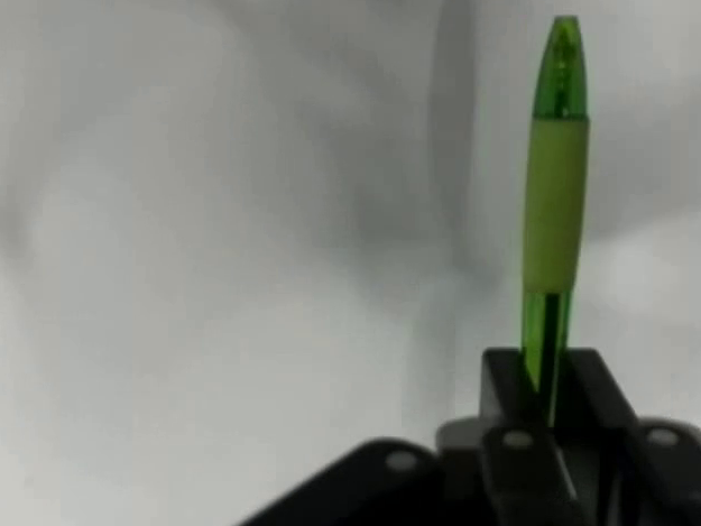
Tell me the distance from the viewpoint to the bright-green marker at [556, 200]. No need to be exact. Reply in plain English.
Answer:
That's 143 mm.
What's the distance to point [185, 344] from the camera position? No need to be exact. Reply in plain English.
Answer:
243 mm, roughly.
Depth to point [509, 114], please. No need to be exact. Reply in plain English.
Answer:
Roughly 209 mm from the viewpoint.
